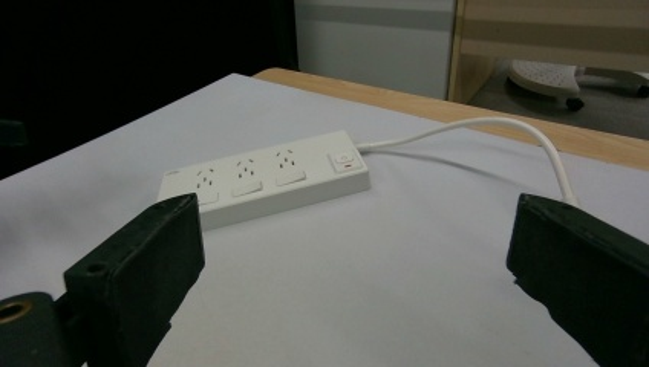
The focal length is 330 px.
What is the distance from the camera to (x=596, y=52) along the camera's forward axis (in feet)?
3.58

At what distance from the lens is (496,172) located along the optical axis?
1.103ft

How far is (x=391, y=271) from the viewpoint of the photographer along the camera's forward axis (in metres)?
0.26

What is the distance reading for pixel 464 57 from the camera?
1430 mm

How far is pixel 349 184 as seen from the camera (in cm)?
33.2

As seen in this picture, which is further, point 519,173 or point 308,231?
point 519,173

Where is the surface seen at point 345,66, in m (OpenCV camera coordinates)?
(0.110, -0.606, 1.726)

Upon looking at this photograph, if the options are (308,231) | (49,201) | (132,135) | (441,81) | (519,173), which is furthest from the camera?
(441,81)

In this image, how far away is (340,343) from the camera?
0.22 meters

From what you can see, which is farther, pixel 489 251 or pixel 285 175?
pixel 285 175

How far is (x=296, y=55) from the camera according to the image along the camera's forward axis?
1.82 m

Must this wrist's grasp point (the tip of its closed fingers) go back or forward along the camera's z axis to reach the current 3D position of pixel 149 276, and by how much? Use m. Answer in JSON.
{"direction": "back", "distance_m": 0.044}

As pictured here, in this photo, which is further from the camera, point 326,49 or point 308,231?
point 326,49

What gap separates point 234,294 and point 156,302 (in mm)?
207

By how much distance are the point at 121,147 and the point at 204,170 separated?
208 mm

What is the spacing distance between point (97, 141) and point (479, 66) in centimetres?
166.2

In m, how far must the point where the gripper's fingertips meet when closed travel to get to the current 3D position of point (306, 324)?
0.16

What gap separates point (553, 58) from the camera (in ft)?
3.87

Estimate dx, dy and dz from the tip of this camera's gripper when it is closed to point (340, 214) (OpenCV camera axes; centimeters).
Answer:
(0.7, 2.4, 20.6)

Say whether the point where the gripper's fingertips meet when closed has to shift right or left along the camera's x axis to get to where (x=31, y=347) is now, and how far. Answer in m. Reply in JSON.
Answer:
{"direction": "left", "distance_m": 0.052}

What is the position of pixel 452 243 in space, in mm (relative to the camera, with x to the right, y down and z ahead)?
(106, 50, 274)

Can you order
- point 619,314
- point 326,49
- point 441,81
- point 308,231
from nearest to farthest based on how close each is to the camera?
point 619,314 → point 308,231 → point 441,81 → point 326,49

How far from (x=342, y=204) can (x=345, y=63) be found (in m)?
1.53

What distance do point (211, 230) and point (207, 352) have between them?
0.402ft

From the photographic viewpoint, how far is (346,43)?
1.65m

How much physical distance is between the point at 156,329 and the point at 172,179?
0.32 metres

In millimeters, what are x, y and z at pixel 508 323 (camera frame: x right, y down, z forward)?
(122, 93, 218)
